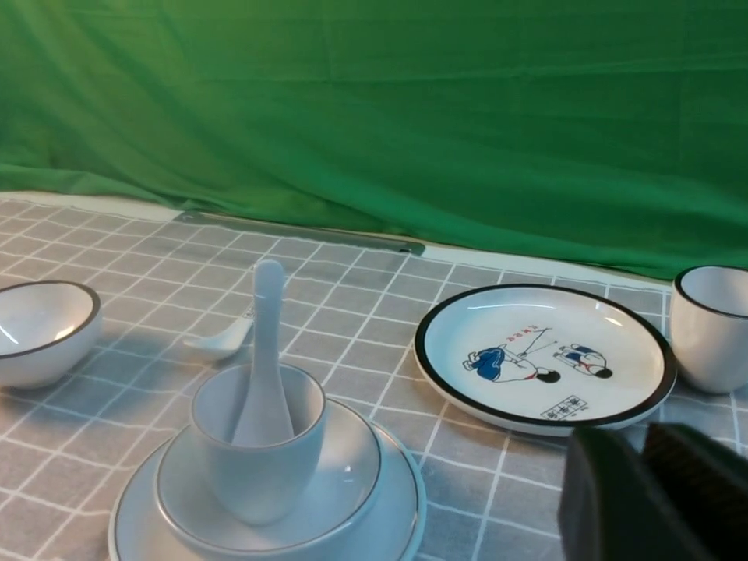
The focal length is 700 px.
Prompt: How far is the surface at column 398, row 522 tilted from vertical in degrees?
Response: 89

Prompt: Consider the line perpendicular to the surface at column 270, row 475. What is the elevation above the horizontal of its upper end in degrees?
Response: 12

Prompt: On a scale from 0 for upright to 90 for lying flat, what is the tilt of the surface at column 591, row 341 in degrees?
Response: 84

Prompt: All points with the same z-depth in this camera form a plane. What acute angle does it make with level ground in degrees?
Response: 60

